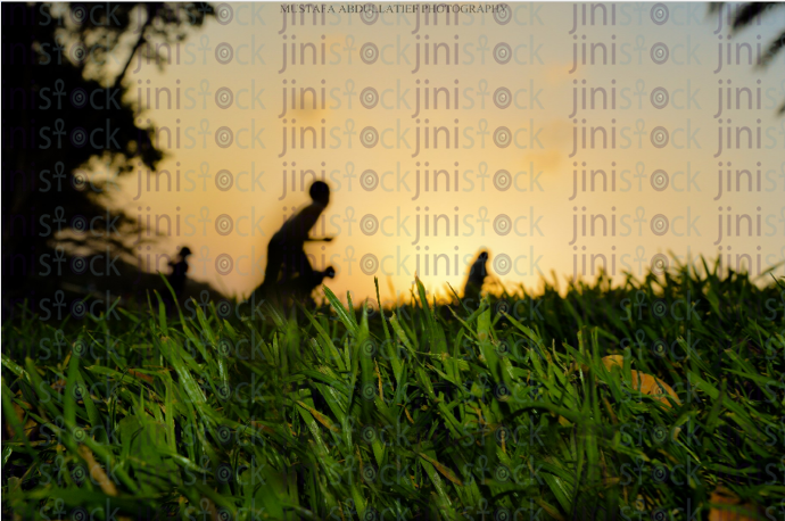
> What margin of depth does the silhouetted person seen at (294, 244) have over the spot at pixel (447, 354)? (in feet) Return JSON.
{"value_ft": 9.9}
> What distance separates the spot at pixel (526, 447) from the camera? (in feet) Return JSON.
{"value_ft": 5.0}
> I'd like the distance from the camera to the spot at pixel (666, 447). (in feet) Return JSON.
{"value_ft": 5.0}
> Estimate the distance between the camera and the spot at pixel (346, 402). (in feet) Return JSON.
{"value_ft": 5.4}
